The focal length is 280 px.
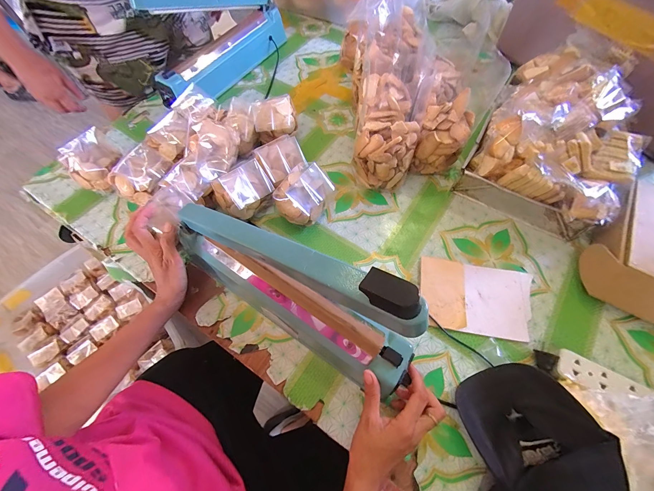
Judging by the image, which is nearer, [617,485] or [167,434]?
[617,485]

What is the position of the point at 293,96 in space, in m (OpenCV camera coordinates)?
(-0.085, -0.375, 0.701)

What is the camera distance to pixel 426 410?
341 mm

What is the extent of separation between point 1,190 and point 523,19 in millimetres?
2351

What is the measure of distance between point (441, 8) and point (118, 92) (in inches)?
37.94

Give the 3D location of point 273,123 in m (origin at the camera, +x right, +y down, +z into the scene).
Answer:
(-0.109, -0.249, 0.566)

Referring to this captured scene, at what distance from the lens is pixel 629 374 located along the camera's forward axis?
1.320ft

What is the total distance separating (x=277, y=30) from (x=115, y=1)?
37.0cm

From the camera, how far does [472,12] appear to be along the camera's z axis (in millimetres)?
756

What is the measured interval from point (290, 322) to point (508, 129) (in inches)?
18.56

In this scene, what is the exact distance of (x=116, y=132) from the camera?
64.8 cm

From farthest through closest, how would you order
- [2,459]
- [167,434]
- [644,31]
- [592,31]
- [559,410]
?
[592,31], [644,31], [167,434], [559,410], [2,459]

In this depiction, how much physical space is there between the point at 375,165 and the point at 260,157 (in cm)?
21.5

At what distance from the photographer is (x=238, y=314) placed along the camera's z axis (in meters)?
0.45

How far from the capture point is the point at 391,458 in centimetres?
32.0

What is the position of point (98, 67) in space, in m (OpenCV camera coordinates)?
(-0.548, -0.426, 0.666)

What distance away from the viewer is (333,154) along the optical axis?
62.6 centimetres

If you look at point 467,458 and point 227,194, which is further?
point 227,194

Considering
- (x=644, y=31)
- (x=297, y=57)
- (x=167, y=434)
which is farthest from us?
(x=297, y=57)

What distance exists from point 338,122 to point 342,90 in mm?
123

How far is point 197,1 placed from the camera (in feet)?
1.89

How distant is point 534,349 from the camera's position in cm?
42.2

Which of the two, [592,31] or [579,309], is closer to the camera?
[579,309]
